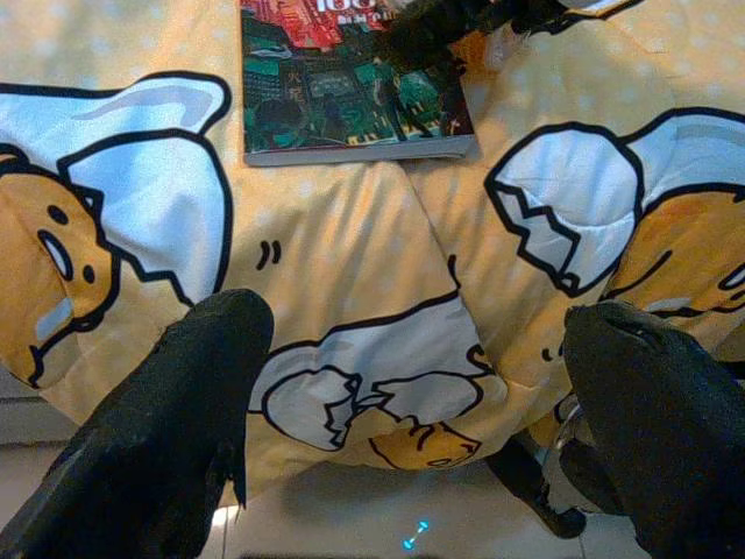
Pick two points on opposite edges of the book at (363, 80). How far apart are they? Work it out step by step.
Real size ≈ 12.3 cm
Endpoints: (244, 83), (436, 79)
Size in the image = √((436 - 244)² + (83 - 79)²) = 192 px
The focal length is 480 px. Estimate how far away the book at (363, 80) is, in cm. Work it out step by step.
Depth = focal length · real size / size in the image = 480 · 12.3 / 192 = 30.8 cm
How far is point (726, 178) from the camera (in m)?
0.32
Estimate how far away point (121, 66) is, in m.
0.29
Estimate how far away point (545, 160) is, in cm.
31.1
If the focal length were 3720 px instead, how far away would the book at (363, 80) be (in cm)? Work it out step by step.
Depth = focal length · real size / size in the image = 3720 · 12.3 / 192 = 238.3 cm
